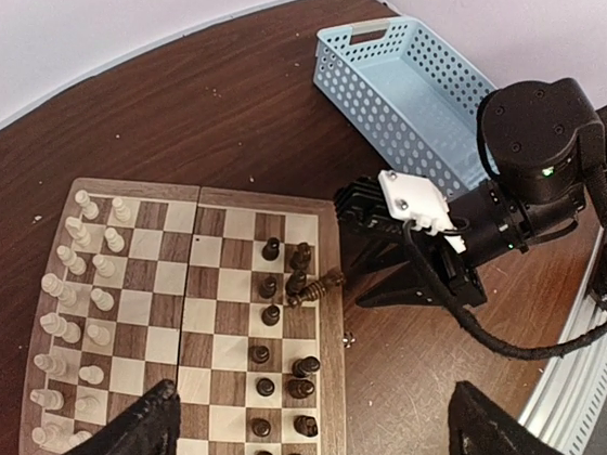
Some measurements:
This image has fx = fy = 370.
The gripper must shift which way to line up with the board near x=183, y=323, left or right?
Left
Figure out the distance from the fingertips to the dark pawn near x=272, y=248.
Roughly 9.1 in
From fingertips to the dark brown chessman near x=300, y=389, what's the distance?
Roughly 8.0 in
